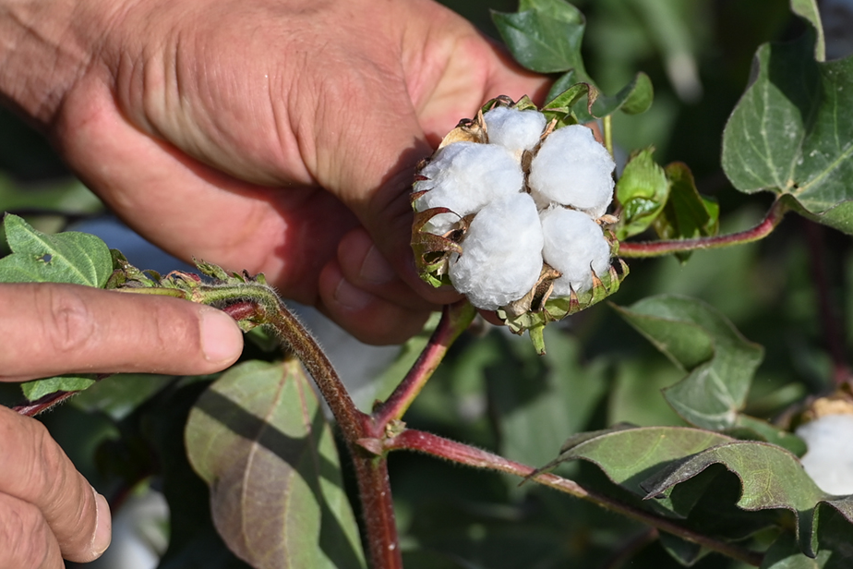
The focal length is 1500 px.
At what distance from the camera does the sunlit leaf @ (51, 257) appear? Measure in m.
Depth: 0.361 meters.
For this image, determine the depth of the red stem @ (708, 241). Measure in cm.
It's 41.3 centimeters away.
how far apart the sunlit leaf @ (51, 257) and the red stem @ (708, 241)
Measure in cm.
Around 17.7 centimeters.
